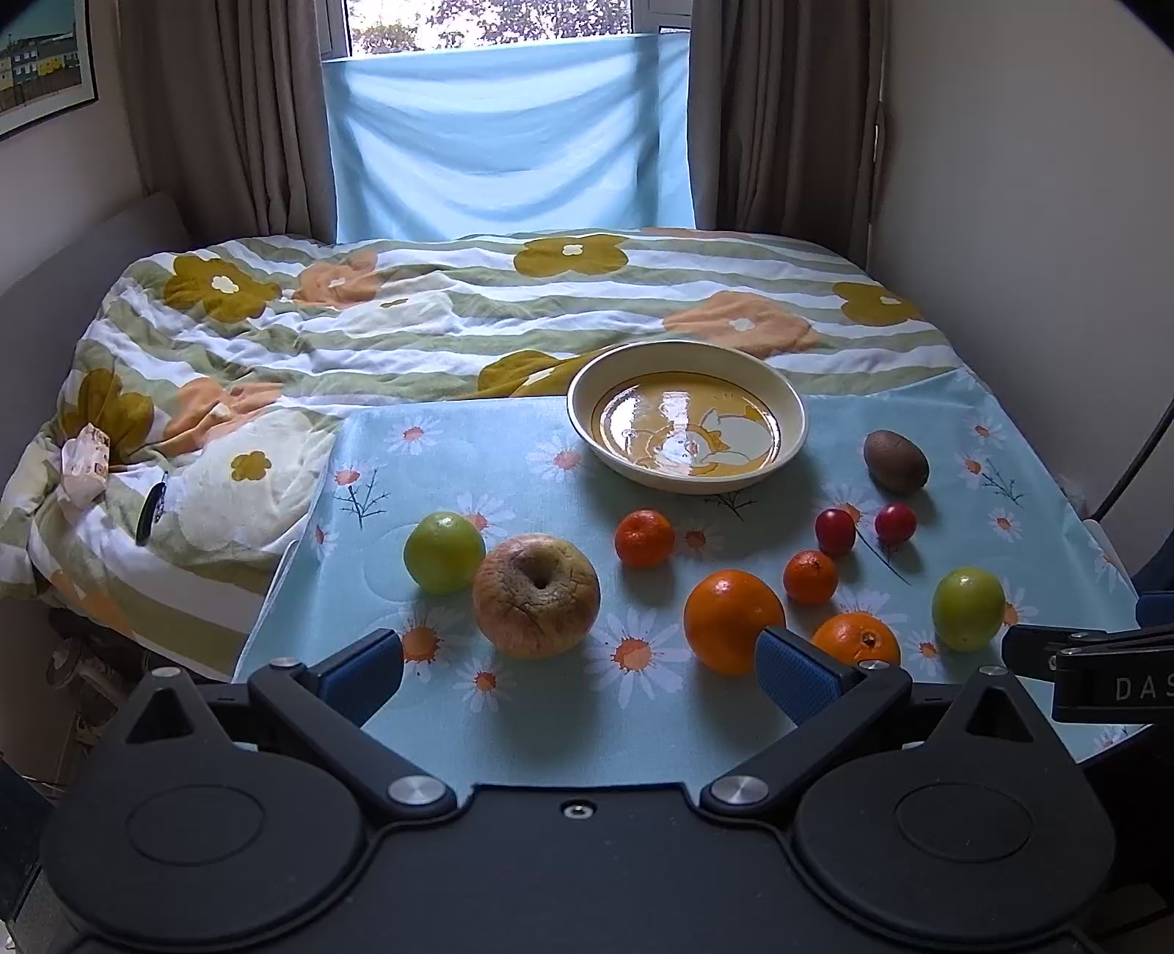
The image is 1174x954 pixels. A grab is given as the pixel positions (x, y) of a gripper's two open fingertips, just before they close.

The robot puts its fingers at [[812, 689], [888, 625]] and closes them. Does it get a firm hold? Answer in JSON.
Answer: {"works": false, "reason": "misses"}

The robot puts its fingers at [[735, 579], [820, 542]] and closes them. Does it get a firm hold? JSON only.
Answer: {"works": false, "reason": "slips"}

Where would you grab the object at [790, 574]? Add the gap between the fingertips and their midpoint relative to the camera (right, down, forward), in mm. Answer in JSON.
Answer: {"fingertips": [[768, 569], [845, 606]], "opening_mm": 58, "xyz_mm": [149, 51, 333]}

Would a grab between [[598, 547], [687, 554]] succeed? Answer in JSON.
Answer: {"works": true}

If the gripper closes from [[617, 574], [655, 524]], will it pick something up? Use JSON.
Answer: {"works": true}

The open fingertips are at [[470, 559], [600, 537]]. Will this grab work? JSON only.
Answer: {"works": false, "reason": "slips"}

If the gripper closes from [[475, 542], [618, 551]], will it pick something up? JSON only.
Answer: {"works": false, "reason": "slips"}

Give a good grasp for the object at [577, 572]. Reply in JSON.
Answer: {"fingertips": [[460, 619], [617, 592]]}

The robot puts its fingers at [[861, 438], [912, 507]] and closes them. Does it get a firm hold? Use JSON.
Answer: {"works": true}

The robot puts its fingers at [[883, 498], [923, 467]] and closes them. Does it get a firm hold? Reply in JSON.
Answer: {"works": true}

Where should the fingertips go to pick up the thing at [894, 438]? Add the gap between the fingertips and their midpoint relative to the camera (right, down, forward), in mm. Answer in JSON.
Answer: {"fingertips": [[848, 446], [930, 500]], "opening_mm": 86, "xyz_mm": [259, -30, 402]}

